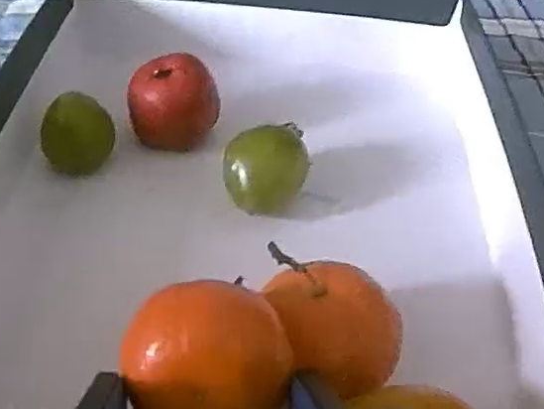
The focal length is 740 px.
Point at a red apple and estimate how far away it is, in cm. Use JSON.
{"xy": [171, 98], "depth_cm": 25.5}
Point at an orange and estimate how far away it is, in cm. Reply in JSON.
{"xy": [204, 353], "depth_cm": 13.7}
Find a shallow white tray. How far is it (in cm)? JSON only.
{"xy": [45, 264], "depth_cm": 23.1}
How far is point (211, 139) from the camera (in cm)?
27.7
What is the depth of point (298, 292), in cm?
18.1
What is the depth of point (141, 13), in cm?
31.1
